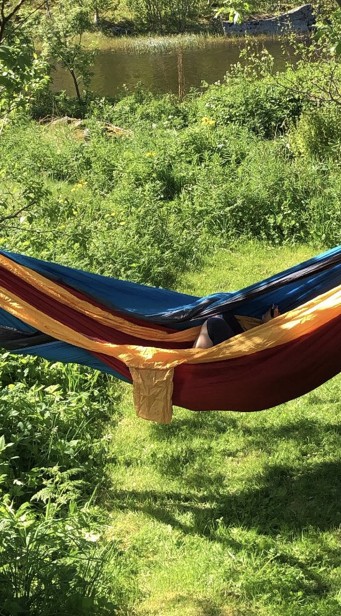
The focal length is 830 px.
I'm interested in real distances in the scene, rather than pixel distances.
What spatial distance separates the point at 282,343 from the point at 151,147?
4.75 meters

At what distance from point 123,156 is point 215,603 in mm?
4938

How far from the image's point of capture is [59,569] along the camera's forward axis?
2383mm

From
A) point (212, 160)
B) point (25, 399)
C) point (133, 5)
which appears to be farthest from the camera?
point (133, 5)

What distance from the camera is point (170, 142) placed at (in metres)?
6.97

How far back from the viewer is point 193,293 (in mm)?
4699

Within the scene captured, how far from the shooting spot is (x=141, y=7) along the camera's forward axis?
2717cm

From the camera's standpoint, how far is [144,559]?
9.16ft

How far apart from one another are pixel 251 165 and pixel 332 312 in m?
3.55

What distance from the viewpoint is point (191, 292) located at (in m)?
4.71

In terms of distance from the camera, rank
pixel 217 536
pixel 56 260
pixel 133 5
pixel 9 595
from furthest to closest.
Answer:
pixel 133 5, pixel 56 260, pixel 217 536, pixel 9 595

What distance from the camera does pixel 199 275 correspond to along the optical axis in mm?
4975

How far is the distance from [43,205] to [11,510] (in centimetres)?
228

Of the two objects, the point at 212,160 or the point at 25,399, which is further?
the point at 212,160

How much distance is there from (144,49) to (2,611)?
22.0 metres

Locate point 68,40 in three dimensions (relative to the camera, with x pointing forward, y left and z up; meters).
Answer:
(12.10, 1.52, 3.97)

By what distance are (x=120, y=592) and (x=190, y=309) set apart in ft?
3.41

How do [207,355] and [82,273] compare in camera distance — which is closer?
[207,355]

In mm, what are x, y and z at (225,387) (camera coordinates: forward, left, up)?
(2679, -179, -251)

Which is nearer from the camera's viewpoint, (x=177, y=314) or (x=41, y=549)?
(x=41, y=549)

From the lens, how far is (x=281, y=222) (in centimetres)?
545

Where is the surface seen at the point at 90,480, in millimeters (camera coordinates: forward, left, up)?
(3217, 294, -637)

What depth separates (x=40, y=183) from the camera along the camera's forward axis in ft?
13.3
